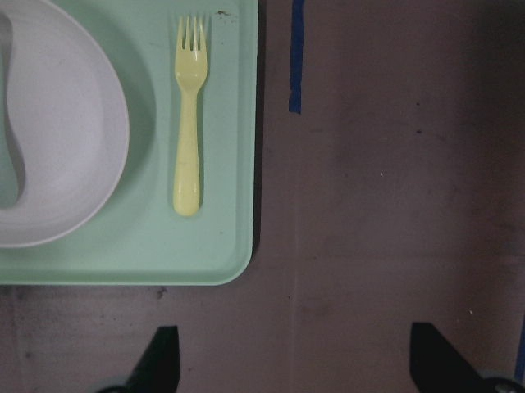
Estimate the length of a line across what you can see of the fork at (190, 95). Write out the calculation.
Actual span ~ 15.7 cm
Opposite edges: (189, 215), (191, 23)
Apparent span = sqrt((191 - 189)**2 + (215 - 23)**2) = 192 px
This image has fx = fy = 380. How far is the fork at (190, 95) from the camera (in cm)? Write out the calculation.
Distance = focal length * actual span / apparent span = 380 * 15.7 / 192 = 31.1 cm
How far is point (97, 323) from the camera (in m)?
0.35
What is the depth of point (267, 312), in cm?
35.4
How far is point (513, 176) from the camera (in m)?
0.34
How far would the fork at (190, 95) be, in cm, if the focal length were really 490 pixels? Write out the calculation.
Distance = focal length * actual span / apparent span = 490 * 15.7 / 192 = 40.1 cm
